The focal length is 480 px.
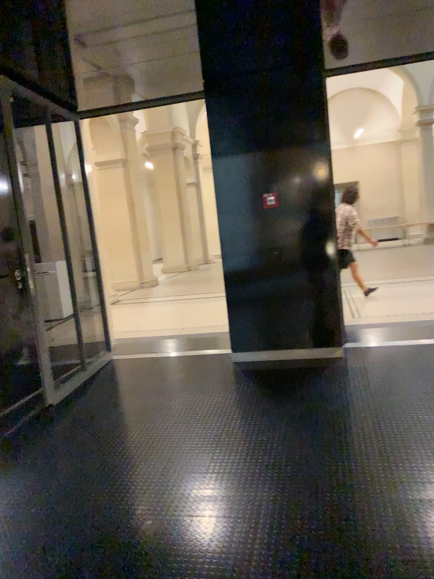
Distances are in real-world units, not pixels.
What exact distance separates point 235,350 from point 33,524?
8.04 feet

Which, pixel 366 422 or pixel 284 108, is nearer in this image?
pixel 366 422

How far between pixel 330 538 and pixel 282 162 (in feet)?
9.99

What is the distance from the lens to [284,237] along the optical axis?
169 inches

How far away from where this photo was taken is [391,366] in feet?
12.9

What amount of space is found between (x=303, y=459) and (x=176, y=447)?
81 cm

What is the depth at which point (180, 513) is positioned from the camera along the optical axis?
2.39 metres

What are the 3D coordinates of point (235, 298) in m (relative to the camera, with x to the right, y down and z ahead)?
(0.16, 0.10, 4.43)

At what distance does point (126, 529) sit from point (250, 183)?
9.69 feet

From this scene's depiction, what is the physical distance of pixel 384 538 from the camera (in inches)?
80.7

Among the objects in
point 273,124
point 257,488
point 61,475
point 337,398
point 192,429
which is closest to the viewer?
point 257,488

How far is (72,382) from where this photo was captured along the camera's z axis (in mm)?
4160

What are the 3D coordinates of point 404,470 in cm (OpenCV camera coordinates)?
(98, 95, 252)

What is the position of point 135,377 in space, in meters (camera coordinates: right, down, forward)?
(-0.74, 0.81, 4.32)

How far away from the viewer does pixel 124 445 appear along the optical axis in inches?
124

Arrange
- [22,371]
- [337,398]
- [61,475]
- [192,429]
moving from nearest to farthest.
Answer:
1. [61,475]
2. [192,429]
3. [337,398]
4. [22,371]

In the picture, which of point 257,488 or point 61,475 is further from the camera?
point 61,475

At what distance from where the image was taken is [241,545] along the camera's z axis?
6.95 ft

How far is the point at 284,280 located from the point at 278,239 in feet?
1.22

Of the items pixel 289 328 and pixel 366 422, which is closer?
pixel 366 422

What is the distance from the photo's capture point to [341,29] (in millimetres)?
3336

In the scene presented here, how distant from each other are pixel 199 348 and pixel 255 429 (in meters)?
1.91

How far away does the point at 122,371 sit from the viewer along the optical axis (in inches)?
178
